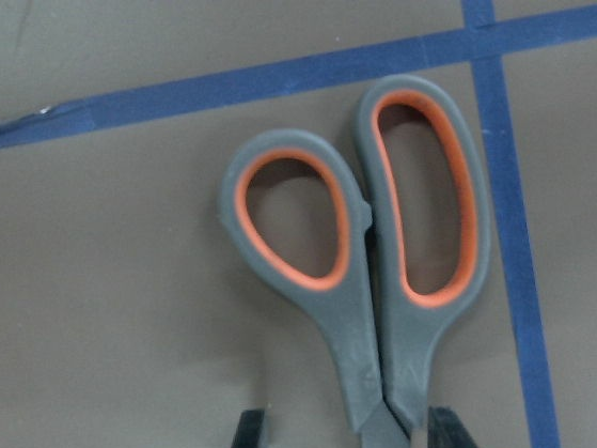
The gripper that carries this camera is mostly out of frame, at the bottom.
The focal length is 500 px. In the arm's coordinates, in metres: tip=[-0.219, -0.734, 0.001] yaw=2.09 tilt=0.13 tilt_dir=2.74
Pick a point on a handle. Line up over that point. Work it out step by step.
Handle: at (415, 320)
Where the gripper would land: (346, 436)
Gap right in the image ≈ 0.019 m
Gap up in the image ≈ 0.040 m
Image right, in the arm's axes = (cos(yaw), sin(yaw)) = (cos(2.09), sin(2.09)) = (-0.496, 0.868)
Image up, in the arm's axes = (-sin(yaw), cos(yaw)) = (-0.868, -0.496)
Move = gap right × image right + gap up × image up = 0.019 × (-0.496, 0.868) + 0.040 × (-0.868, -0.496) = (-0.044, -0.003) m
Goal = tip + move = (-0.219, -0.734) + (-0.044, -0.003) = (-0.263, -0.737) m
Distance to move = √((-0.044)² + (-0.003)²) = 0.044 m
Lined up before moving (within 0.02 m)? 0.044 ≥ 0.02, so no
